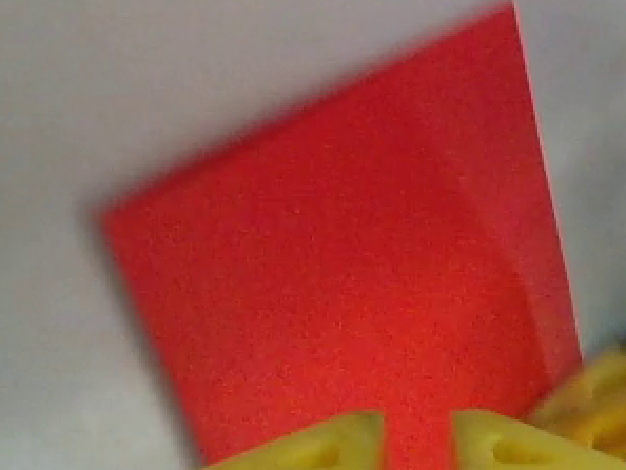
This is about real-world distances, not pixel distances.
Q1. Work out how far point x=498, y=346 is from point x=28, y=243.
A1. 11.0 cm

Q2. Find the distance between point x=471, y=85 and point x=270, y=108.
A2. 4.9 cm

Q3. Say the depth of point x=471, y=85.
A3. 16.8 cm

